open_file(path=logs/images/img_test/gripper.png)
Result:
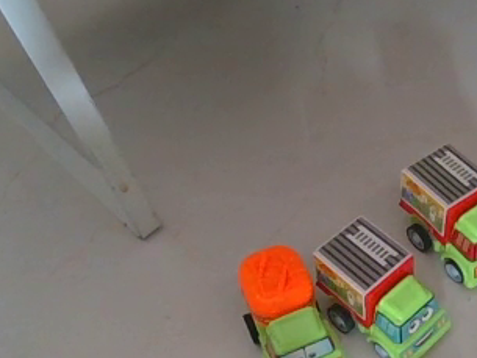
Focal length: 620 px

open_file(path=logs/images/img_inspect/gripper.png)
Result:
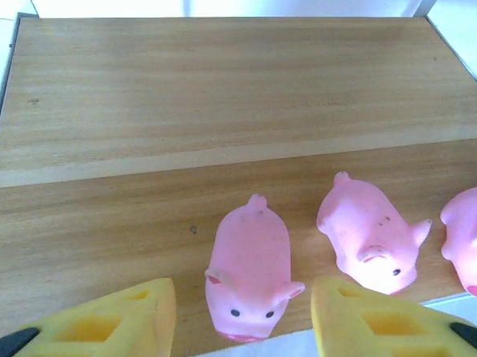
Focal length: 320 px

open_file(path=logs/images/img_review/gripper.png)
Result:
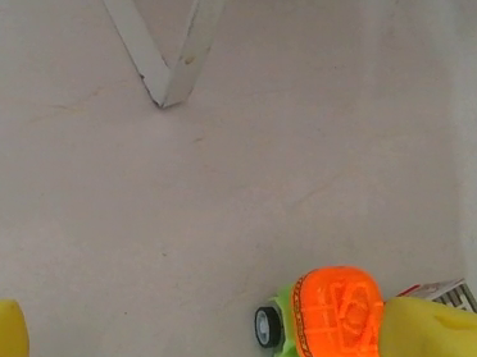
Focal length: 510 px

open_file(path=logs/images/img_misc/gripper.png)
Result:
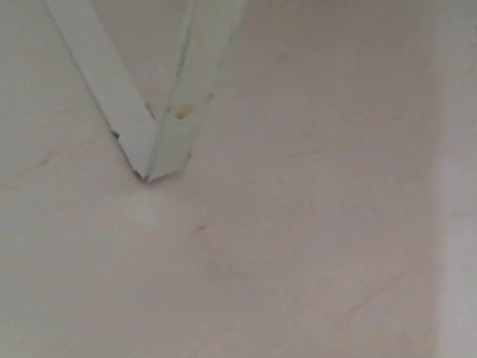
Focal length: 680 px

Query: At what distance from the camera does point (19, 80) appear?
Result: Approx. 18.2 cm
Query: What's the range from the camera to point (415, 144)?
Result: Approx. 21.0 cm
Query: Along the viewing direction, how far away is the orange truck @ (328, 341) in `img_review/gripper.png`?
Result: Approx. 14.6 cm
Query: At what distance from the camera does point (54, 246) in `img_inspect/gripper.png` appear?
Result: Approx. 12.3 cm
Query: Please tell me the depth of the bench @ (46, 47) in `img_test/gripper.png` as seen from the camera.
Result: Approx. 23.3 cm
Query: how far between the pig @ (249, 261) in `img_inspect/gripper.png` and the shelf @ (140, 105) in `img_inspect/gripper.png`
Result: Approx. 10.4 cm
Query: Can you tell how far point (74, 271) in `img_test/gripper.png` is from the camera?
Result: Approx. 29.9 cm
